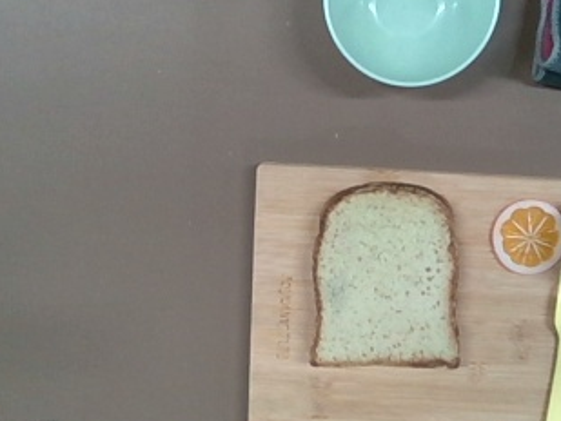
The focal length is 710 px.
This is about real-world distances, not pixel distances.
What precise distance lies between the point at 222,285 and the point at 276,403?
4.14 inches

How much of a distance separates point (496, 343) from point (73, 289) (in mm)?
343

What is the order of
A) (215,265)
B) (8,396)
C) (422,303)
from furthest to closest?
(8,396)
(215,265)
(422,303)

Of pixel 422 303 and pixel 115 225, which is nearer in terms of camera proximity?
pixel 422 303

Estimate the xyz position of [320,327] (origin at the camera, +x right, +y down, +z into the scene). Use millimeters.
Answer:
(32, 92, 555)

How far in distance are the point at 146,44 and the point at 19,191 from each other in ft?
0.519

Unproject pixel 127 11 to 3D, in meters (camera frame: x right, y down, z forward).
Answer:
(-0.116, -0.153, 0.542)

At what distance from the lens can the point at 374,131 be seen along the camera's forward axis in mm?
539

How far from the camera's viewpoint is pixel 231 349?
581 millimetres

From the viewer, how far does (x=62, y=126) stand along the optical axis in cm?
56.3

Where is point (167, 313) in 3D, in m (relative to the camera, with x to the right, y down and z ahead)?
(-0.091, 0.083, 0.581)

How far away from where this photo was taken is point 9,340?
0.600 meters

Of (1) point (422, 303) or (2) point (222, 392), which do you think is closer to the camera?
(1) point (422, 303)

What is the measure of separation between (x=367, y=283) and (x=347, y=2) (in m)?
0.212

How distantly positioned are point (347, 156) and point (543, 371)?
0.751 feet

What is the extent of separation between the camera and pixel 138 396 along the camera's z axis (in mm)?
597

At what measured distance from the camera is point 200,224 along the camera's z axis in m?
0.566

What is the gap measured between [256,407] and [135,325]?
0.120 m

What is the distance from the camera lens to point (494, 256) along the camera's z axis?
532 millimetres

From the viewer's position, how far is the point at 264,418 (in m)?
0.576

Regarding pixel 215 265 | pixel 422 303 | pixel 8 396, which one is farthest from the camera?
pixel 8 396

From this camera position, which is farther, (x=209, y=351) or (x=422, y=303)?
(x=209, y=351)

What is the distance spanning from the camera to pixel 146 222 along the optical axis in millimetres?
570
